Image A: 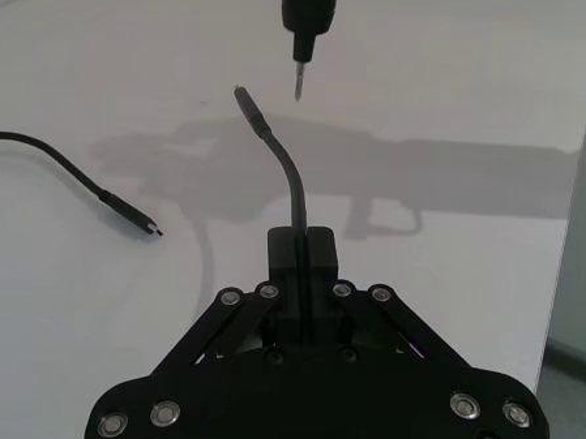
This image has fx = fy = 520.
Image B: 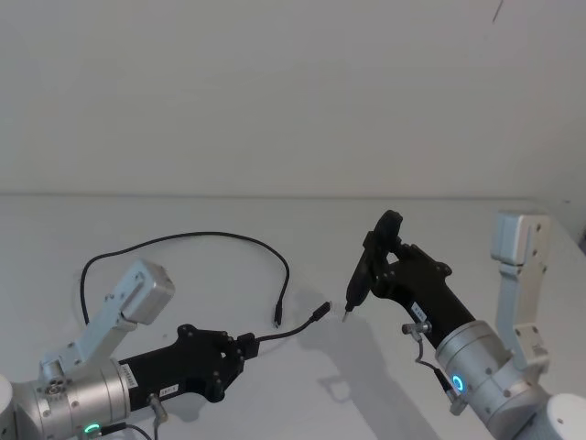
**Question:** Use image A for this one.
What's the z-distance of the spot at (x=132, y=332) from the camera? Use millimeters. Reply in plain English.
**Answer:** From the look of it, the spot at (x=132, y=332) is 230 millimetres from the camera.

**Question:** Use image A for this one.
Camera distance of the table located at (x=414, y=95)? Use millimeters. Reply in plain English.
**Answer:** From where the picture was taken, the table located at (x=414, y=95) is about 369 millimetres away.

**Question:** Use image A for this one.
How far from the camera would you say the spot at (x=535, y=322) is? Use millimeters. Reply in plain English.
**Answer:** The picture puts the spot at (x=535, y=322) at a depth of 238 millimetres.

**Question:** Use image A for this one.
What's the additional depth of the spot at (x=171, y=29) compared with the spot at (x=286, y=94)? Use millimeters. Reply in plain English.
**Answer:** Relative to the camera, the spot at (x=171, y=29) is deeper than the spot at (x=286, y=94) by 72 millimetres.

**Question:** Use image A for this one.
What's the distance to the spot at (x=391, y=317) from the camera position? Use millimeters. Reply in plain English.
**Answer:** The range from the camera to the spot at (x=391, y=317) is 143 millimetres.

